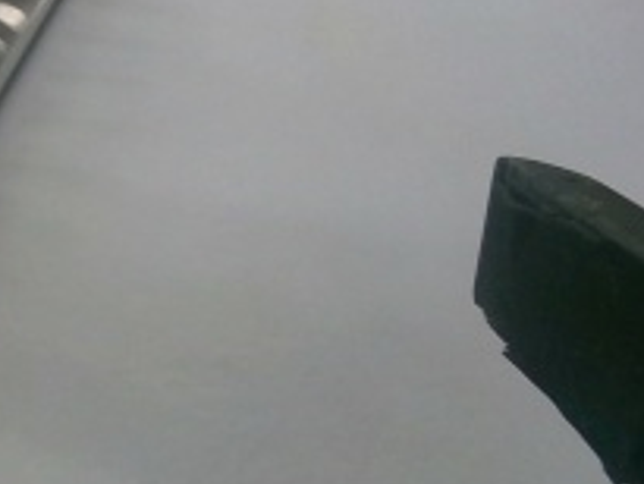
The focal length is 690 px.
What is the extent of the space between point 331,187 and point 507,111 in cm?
7.3

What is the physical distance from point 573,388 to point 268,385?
0.104 metres

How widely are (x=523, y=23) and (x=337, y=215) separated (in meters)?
0.128

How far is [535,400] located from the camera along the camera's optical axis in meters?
0.189

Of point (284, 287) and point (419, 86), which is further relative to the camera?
point (419, 86)

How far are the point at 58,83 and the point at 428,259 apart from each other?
146 mm

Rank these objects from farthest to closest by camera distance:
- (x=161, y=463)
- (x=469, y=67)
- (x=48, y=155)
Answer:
(x=469, y=67)
(x=48, y=155)
(x=161, y=463)

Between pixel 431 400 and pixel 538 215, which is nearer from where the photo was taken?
pixel 538 215

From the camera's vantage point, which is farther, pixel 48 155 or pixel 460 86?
pixel 460 86

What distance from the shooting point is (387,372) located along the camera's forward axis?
188mm

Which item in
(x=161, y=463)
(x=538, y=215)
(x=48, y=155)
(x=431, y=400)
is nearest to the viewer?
(x=538, y=215)

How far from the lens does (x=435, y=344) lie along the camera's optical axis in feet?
0.640

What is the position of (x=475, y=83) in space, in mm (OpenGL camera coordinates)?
(55, 58, -262)

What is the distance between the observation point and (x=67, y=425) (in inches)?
6.53

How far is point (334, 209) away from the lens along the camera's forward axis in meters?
0.220

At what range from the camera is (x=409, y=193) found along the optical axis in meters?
0.227

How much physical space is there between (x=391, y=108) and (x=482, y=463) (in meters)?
0.126

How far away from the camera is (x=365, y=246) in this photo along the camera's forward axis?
213 millimetres

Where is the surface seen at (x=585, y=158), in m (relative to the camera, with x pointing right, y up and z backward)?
(0.084, 0.028, -0.243)

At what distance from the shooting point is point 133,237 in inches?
8.02

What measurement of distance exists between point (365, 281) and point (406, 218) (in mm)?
28

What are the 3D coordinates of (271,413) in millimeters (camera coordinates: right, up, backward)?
(-13, -43, -176)

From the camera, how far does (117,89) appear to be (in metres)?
0.242
